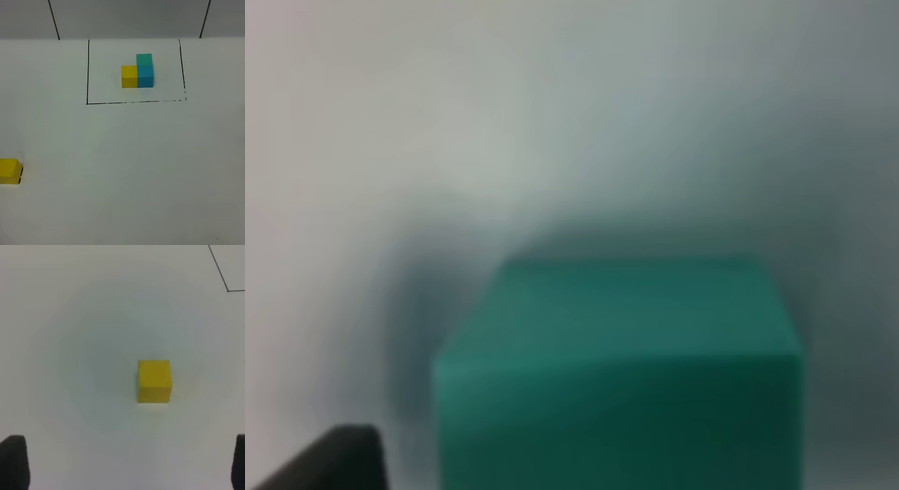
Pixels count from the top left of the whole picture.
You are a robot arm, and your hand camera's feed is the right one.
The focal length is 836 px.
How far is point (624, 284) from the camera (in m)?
0.13
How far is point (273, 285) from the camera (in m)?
0.14
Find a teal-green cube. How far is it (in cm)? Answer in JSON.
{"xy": [622, 412], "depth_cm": 10.0}
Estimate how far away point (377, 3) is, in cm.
12.7
